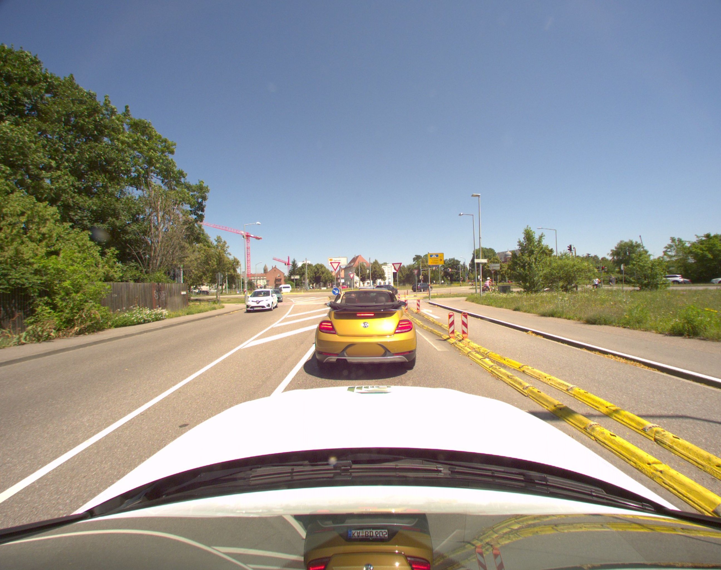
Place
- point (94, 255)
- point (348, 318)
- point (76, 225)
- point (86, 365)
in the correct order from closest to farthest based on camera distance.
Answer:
point (348, 318) < point (86, 365) < point (94, 255) < point (76, 225)

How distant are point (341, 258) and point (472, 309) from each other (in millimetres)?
14407

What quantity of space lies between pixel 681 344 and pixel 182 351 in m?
11.5

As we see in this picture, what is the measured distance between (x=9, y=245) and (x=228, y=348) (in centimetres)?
1075

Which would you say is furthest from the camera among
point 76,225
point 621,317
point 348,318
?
point 76,225

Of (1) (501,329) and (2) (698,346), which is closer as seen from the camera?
(2) (698,346)

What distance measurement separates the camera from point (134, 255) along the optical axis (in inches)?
697

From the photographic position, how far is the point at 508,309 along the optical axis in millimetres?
13534

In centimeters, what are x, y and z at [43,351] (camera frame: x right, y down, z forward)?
(-882, 183, 739)

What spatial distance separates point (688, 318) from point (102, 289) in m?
18.7

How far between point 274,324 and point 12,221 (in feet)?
36.0

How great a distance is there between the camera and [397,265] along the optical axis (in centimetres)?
2160

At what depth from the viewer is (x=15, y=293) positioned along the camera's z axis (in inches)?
341

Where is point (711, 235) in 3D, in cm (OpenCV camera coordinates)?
(5336, -723, 4167)

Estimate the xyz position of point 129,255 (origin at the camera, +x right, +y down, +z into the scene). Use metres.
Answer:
(-15.62, -1.85, 17.84)

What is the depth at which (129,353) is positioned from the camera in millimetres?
7129

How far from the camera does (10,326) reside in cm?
858

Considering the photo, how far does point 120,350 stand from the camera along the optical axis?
7489mm

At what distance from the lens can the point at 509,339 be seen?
731 centimetres

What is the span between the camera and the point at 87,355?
23.2ft

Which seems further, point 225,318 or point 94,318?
point 225,318

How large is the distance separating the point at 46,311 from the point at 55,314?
1.52ft

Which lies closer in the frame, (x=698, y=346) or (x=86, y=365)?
(x=698, y=346)
